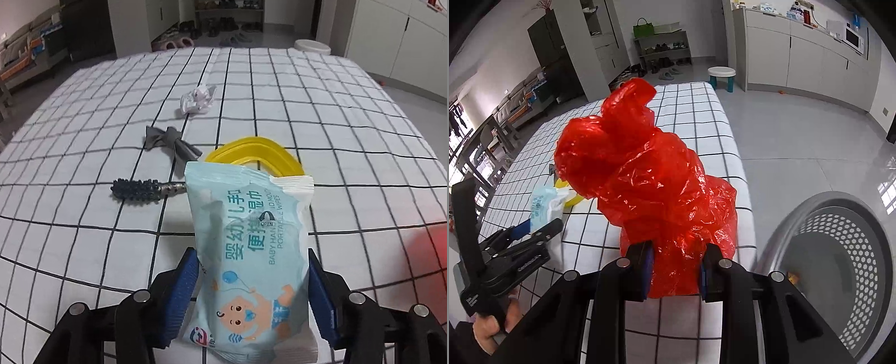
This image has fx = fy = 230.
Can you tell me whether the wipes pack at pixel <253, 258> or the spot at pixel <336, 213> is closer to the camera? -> wipes pack at pixel <253, 258>
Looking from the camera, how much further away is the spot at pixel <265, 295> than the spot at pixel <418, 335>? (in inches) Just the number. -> 2.0
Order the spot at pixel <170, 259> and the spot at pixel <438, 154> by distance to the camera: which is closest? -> spot at pixel <170, 259>
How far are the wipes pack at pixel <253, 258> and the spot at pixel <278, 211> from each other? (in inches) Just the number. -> 1.0
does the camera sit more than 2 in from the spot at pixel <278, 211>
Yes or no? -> Yes
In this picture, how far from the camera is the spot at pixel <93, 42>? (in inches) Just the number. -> 77.8
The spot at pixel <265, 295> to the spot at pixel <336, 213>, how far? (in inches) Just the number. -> 4.2
